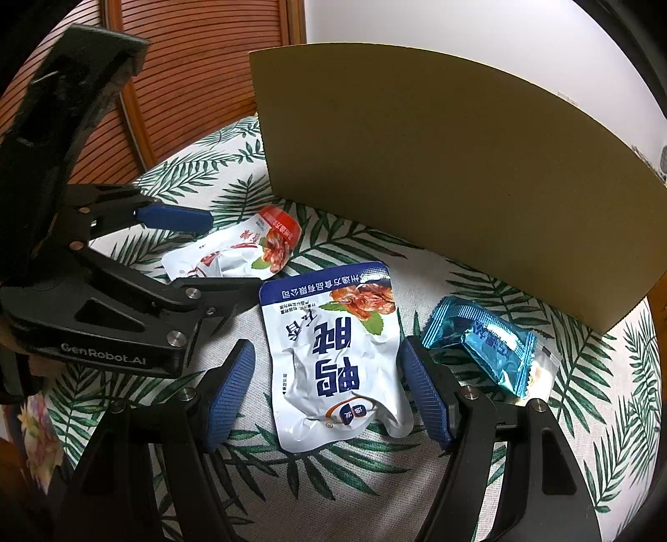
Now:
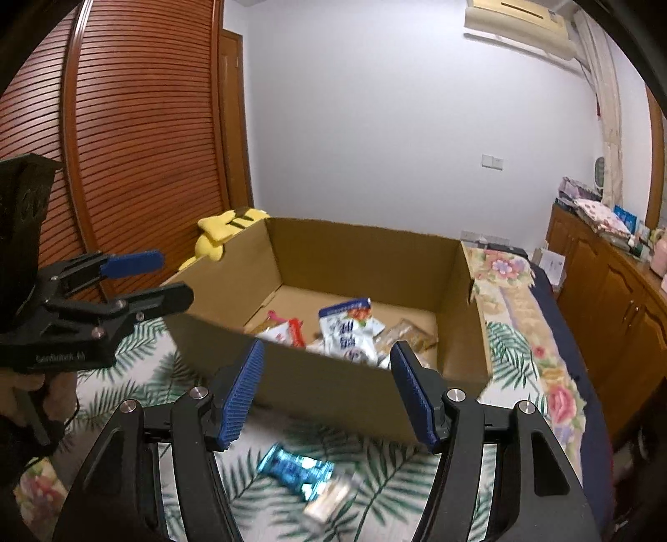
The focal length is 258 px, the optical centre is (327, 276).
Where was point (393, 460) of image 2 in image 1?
[575, 339]
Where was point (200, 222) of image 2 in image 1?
hidden
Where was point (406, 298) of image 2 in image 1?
hidden
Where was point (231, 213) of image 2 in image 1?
hidden
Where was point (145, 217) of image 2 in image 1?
[202, 83]
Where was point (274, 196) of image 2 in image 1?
hidden
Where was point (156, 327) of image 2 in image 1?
[223, 158]
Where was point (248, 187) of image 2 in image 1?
hidden
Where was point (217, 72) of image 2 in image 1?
out of view
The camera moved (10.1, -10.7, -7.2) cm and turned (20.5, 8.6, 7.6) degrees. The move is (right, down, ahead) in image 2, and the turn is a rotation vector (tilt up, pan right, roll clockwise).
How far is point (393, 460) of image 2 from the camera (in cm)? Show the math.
In image 1: (575, 339)
Lens distortion: too large to triangulate
Depth ~ 19.0 cm
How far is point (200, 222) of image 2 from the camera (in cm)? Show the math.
In image 1: hidden, so can't triangulate
Depth ~ 96.2 cm
